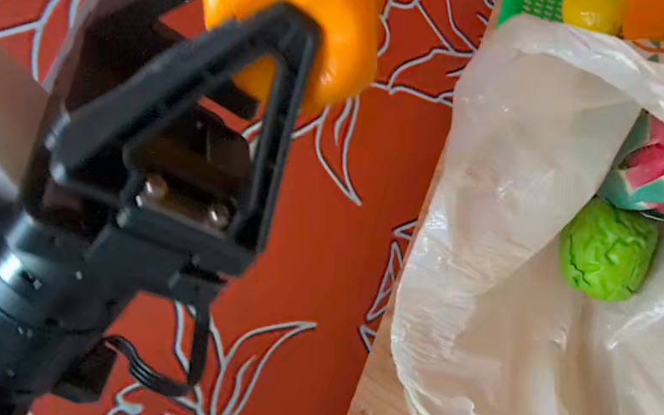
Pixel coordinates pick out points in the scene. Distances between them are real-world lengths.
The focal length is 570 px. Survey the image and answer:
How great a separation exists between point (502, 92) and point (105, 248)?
0.548ft

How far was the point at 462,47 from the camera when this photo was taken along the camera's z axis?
85.4 centimetres

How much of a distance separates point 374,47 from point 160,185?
0.08 m

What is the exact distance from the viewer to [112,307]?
0.825ft

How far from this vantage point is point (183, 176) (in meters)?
0.20

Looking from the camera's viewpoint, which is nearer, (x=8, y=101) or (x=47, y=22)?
(x=8, y=101)

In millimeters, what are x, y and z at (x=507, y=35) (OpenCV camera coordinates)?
(76, -70, 237)

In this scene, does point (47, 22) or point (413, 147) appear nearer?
point (47, 22)

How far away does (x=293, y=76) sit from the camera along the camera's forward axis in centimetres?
18.5

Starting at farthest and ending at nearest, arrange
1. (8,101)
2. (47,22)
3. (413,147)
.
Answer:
(413,147)
(47,22)
(8,101)

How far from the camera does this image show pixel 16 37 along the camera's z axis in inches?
27.36

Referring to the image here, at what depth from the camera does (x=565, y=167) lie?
0.979 feet

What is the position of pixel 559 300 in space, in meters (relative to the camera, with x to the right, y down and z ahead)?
(0.163, 0.063, 0.385)

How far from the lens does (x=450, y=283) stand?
0.32 metres

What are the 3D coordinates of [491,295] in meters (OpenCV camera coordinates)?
(0.102, 0.053, 0.350)

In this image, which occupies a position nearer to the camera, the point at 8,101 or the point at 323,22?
the point at 323,22

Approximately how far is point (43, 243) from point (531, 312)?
28.9 centimetres

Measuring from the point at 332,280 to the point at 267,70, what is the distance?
612mm

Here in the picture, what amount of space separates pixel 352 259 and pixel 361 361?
135 mm

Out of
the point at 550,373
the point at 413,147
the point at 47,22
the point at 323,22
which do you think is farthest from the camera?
the point at 413,147

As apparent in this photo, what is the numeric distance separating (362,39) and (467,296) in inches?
7.40

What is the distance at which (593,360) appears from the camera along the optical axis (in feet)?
1.25

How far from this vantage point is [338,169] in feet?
2.61
